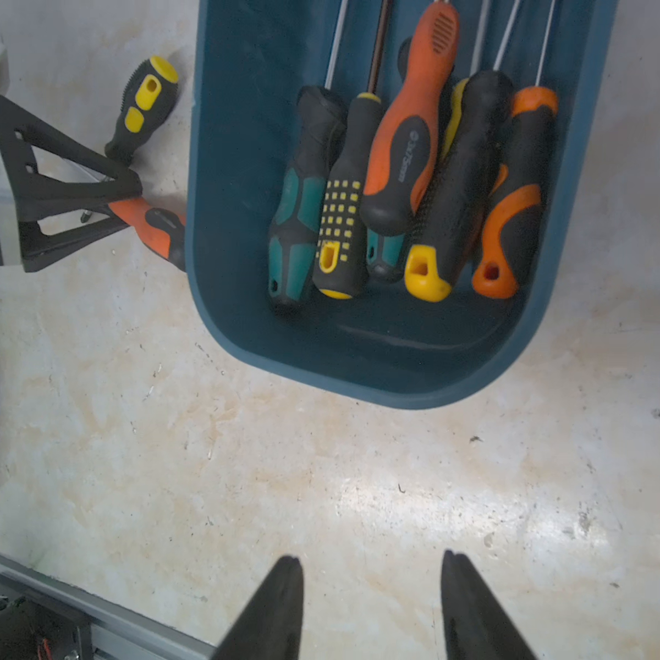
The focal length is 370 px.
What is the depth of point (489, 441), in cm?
18.8
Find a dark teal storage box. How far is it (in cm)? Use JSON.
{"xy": [389, 349], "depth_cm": 19.5}
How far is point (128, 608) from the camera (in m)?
0.341
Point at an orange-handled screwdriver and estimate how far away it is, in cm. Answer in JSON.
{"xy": [404, 149], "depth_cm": 14.2}
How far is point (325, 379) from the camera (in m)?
0.149
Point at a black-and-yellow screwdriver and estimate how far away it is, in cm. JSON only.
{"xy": [452, 214], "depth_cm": 14.7}
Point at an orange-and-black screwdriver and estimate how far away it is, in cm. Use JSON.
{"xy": [514, 204], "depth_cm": 15.2}
